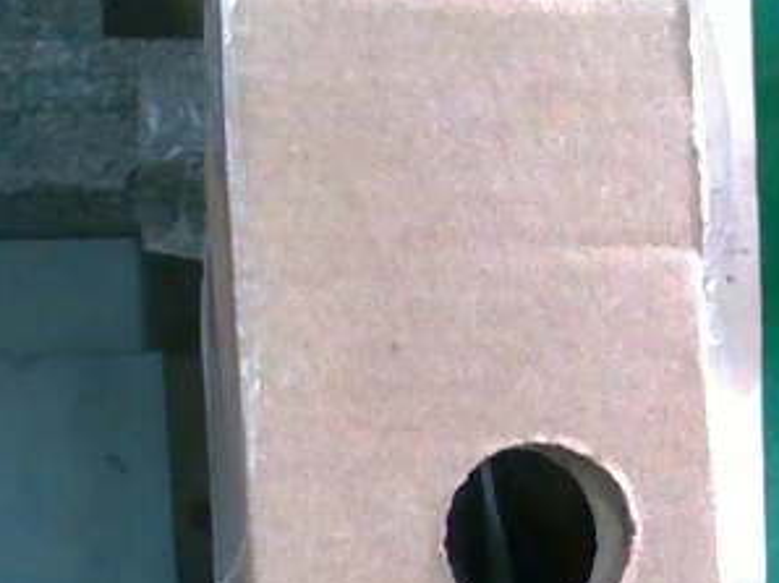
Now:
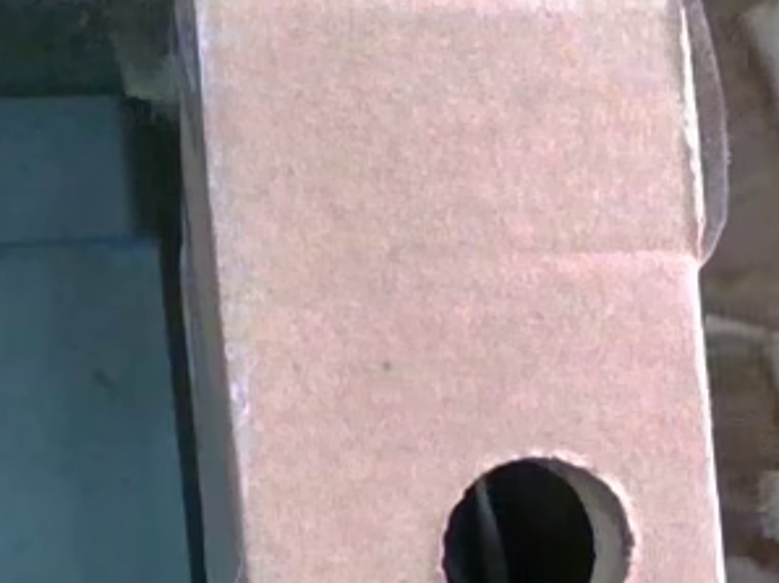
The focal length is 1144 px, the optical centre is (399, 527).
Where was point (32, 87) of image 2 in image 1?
[69, 234]
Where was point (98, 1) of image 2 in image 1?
[127, 189]
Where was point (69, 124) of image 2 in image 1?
[96, 259]
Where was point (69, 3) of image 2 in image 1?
[106, 192]
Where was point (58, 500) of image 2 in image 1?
[73, 560]
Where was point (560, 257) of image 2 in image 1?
moved
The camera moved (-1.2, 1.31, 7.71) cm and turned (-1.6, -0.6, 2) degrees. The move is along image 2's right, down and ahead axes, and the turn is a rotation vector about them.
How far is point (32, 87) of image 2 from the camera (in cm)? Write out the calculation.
In image 1: (69, 234)
Lens distortion: small
Without the rotation = (69, 234) rotated by (1.6, 0.6, -2) degrees = (69, 212)
Shift in y = 212 − 87 = 125 px
Pixels from centre = 212 − 527 = -315 px
Depth = (focal length × move down − pixels from centre × move ahead) / shift = (1144 × 1.31 − (-315) × 7.71) / 125 = (1498.64 − (-2428.65)) / 125 = 3927.29 / 125 = 31.4 cm
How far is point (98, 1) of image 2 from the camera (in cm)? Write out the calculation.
In image 1: (127, 189)
Lens distortion: small
Without the rotation = (127, 189) rotated by (1.6, 0.6, -2) degrees = (125, 164)
Shift in y = 164 − 1 = 163 px
Pixels from centre = 164 − 527 = -363 px
Depth = (focal length × move down − pixels from centre × move ahead) / shift = (1144 × 1.31 − (-363) × 7.71) / 163 = (1498.64 − (-2798.73)) / 163 = 4297.37 / 163 = 26.4 cm
